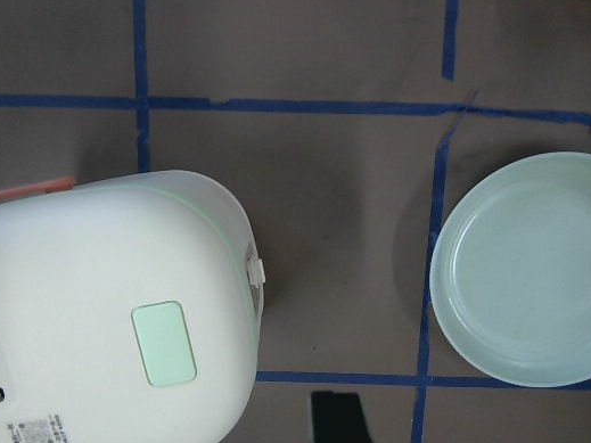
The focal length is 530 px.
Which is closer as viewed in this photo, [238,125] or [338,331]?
[238,125]

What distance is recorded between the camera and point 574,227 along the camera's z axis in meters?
0.440

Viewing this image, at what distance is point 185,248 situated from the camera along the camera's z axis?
27.2 centimetres

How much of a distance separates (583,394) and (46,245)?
0.463m

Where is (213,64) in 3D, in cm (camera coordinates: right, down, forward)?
(-6.5, -12.5, 42.6)

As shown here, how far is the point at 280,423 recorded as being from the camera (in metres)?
0.485

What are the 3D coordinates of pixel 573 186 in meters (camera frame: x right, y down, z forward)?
(0.225, -0.029, 0.429)

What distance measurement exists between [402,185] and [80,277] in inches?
10.69

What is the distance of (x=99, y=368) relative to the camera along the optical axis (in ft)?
0.897

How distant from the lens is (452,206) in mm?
446

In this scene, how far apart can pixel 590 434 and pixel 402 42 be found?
0.391 m

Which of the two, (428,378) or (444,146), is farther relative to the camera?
(428,378)

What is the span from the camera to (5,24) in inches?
16.59

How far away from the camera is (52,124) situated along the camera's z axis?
436mm

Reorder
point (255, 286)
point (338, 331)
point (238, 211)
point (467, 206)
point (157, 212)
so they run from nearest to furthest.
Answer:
point (157, 212) < point (255, 286) < point (238, 211) < point (467, 206) < point (338, 331)

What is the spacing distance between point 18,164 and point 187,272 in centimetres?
25.7

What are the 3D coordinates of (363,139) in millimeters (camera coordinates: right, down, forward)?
(56, -67, 436)

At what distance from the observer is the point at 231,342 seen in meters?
0.283

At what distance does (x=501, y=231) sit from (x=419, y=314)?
3.91 inches

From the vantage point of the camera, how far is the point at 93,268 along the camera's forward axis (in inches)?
10.46

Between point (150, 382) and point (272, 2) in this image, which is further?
point (272, 2)

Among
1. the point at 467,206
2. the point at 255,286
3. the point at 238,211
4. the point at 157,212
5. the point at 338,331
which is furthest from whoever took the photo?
the point at 338,331

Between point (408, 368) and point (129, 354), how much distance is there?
282 mm
